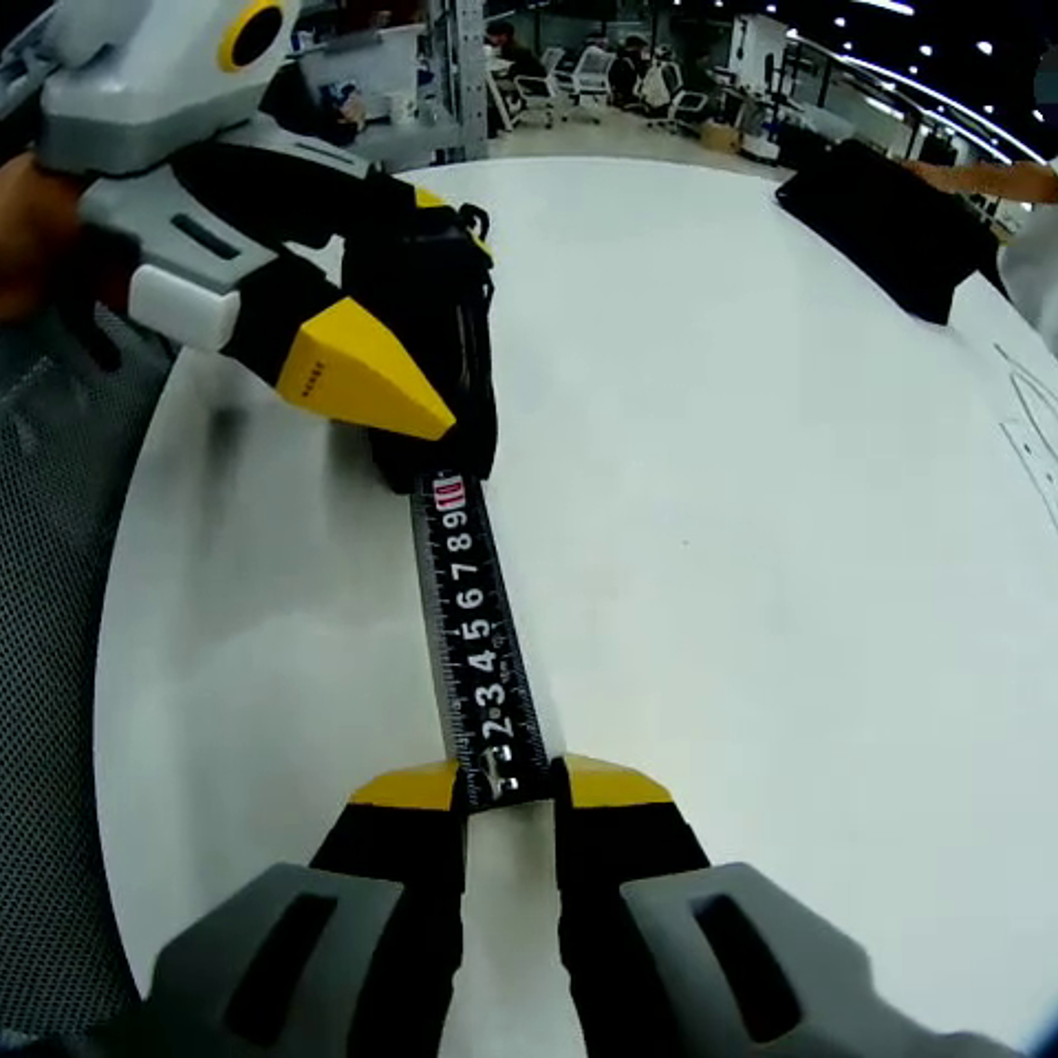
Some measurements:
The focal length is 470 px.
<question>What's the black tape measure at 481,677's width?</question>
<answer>roughly 0.025 metres</answer>
